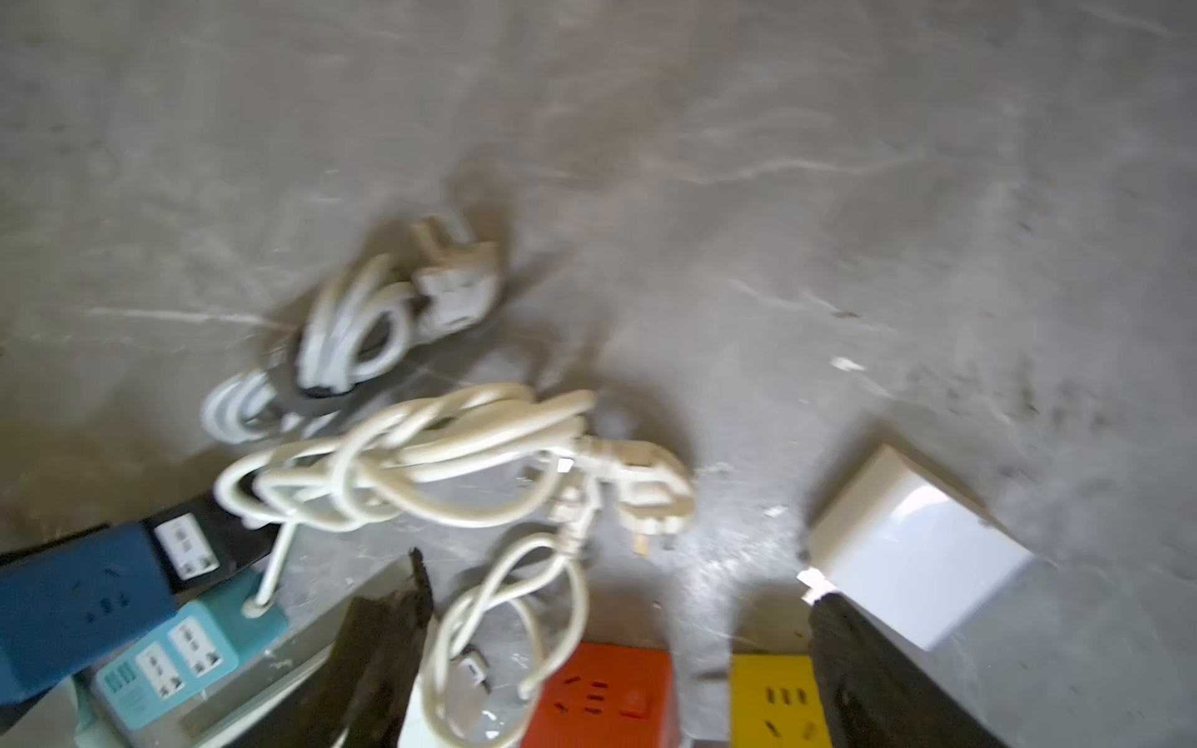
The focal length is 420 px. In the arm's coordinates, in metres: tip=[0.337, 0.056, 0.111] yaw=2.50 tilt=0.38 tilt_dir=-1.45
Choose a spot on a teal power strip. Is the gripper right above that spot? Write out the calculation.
Teal power strip: at (201, 645)
Spot straight below the gripper: (662, 474)
Offset right in the image ≈ -0.287 m
Offset up in the image ≈ -0.141 m
Image right, in the arm's axes = (cos(yaw), sin(yaw)) = (cos(2.50), sin(2.50)) = (-0.801, 0.598)
Image up, in the arm's axes = (-sin(yaw), cos(yaw)) = (-0.598, -0.801)
Move = offset right × image right + offset up × image up = -0.287 × (-0.801, 0.598) + (-0.141) × (-0.598, -0.801) = (0.314, -0.059) m
Target = tip + move = (0.337, 0.056) + (0.314, -0.059) = (0.651, -0.003) m
Distance to move = √(0.314² + (-0.059)²) = 0.319 m
Lined up (within 0.02 m)? 0.319 ≥ 0.02, so no
